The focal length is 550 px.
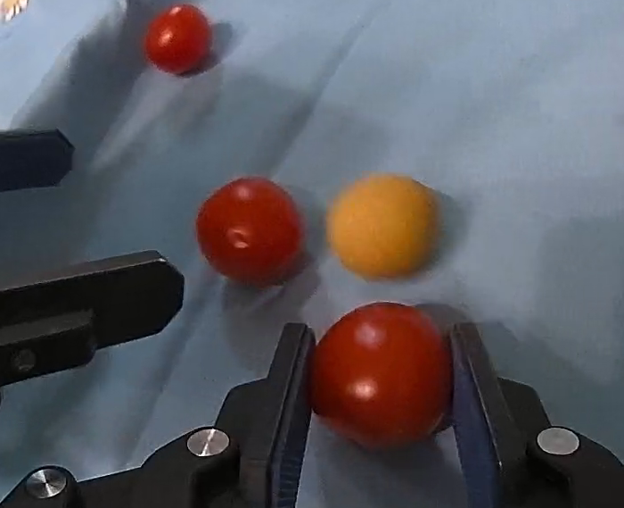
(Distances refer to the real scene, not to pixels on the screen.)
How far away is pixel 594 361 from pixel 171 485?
9.6 centimetres

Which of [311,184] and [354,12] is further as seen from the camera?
[354,12]

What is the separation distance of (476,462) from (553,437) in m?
0.014

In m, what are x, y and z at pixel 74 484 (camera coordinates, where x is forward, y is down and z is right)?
(0.075, 0.036, -0.038)

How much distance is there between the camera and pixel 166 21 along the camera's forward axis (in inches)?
7.78

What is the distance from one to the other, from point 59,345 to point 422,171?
10.9 centimetres

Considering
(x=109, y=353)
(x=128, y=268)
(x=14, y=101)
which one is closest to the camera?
(x=128, y=268)

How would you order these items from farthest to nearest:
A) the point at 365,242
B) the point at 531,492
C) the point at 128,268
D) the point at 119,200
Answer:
1. the point at 119,200
2. the point at 365,242
3. the point at 128,268
4. the point at 531,492

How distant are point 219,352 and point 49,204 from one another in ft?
0.300

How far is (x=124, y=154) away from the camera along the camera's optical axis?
198mm

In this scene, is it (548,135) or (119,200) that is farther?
(119,200)

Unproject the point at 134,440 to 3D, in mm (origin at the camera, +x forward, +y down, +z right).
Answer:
(143, 52, -50)

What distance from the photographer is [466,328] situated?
112 millimetres

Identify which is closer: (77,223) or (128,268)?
(128,268)

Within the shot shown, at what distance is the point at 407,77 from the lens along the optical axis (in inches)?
6.91

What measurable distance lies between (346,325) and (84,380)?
0.301 feet

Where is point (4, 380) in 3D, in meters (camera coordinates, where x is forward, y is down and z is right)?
(0.081, 0.022, -0.052)

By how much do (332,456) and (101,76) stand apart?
165 mm

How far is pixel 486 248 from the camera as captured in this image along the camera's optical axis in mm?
139

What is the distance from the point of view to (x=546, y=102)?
0.154 meters

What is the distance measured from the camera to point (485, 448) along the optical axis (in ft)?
0.260

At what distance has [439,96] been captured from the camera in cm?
16.7

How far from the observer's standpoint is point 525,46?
166 mm
